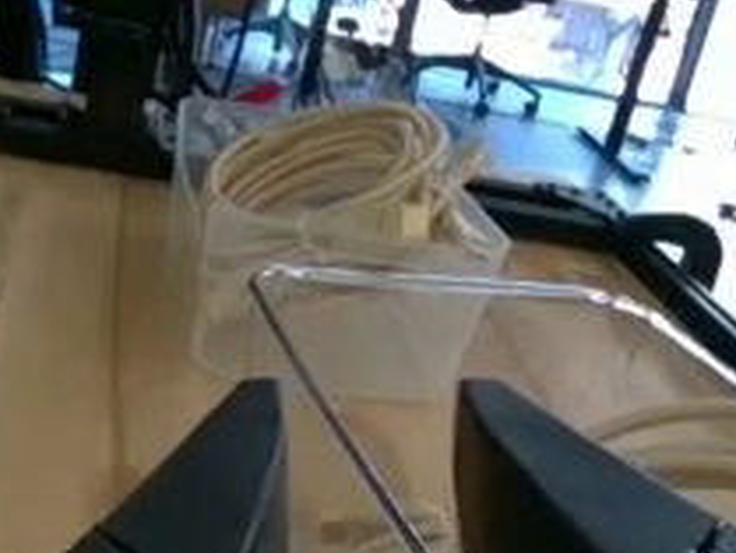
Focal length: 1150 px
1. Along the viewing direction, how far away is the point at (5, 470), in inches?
approximately 16.0 in
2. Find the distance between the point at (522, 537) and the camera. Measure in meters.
approximately 0.094 m
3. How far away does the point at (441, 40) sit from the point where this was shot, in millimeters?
approximately 4643 mm
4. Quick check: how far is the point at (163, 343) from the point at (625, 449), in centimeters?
approximately 23.9 cm
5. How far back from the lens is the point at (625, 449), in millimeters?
approximately 368 mm
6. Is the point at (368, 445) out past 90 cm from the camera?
nope
